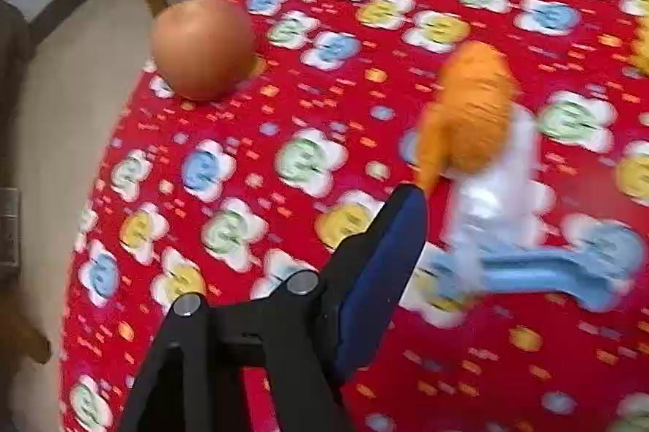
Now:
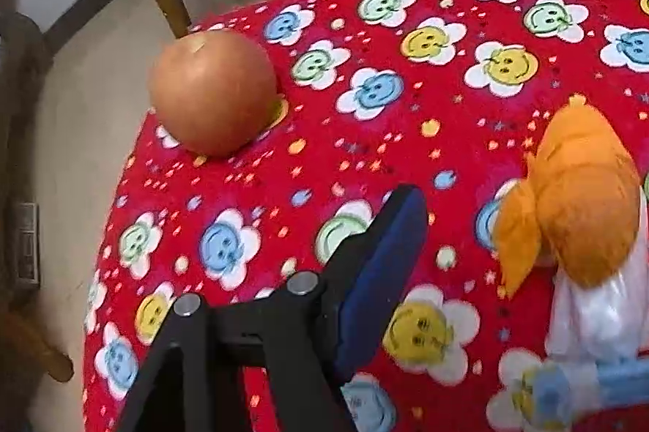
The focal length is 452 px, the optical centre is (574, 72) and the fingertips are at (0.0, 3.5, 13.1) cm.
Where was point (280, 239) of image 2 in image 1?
[251, 161]
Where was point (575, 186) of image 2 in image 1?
[460, 95]
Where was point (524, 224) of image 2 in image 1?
[429, 135]
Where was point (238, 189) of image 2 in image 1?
[218, 125]
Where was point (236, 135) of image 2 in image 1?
[219, 83]
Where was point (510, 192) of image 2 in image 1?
[427, 116]
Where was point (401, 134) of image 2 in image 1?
[353, 80]
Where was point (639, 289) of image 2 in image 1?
[515, 190]
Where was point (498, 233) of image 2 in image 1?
[418, 151]
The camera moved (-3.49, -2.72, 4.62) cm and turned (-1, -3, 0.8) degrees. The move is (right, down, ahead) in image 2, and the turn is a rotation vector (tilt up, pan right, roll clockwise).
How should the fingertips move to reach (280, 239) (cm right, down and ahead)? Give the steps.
Same point in image 1: (251, 161)
Lens distortion: too large to triangulate
Estimated depth: about 16.1 cm
Right of the camera: about -13.2 cm
Down from the camera: about 7.5 cm
Offset = (right, down, depth) - fingertips = (-13.2, 7.5, 16.1) - (0.0, 3.5, 13.1) = (-13.2, 4.0, 3.0) cm
Between the fingers? no
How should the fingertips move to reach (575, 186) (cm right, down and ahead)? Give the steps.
Same point in image 1: (460, 95)
Lens distortion: small
Corrected for the turn = (460, 95) rotated by (1, 3, -0.8) degrees = (485, 88)
Parallax in y = 88 - 186 = -98 px
Pixels from centre = 88 - 72 = 16 px
Depth = (focal length * move down - pixels from centre * move ahead) / parallax = (452 * (-2.72) - 16 * 4.62) / (-98) = (-1229.44 - 73.92) / (-98) = -1303.36 / (-98) = 13.3 cm
Right of the camera = (x - centre x) * depth / focal length = (575 - 574) * 13.3 / 452 = 0.0 cm
Down from the camera = (y - centre y) * depth / focal length = (186 - 72) * 13.3 / 452 = 3.4 cm
Offset = (right, down, depth) - fingertips = (0.0, 3.4, 13.3) - (0.0, 3.5, 13.1) = (0.0, -0.1, 0.2) cm
Between the fingers? yes
